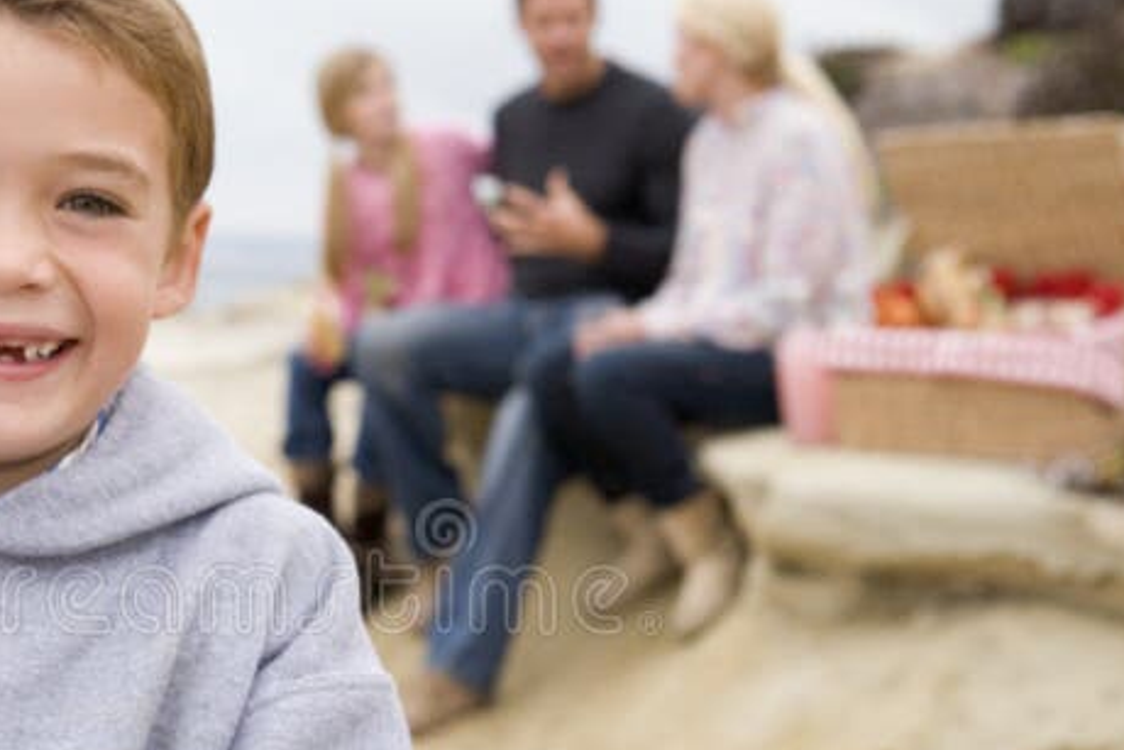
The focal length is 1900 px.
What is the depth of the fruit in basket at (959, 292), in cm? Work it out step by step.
Endpoints: (914, 289), (999, 290)
Physical size ≈ 23.9 cm
Apparent size = √((999 − 914)² + (290 − 289)²) = 85 px
Distance = focal length × physical size ÷ apparent size = 1900 × 23.9 ÷ 85 = 534.2 cm
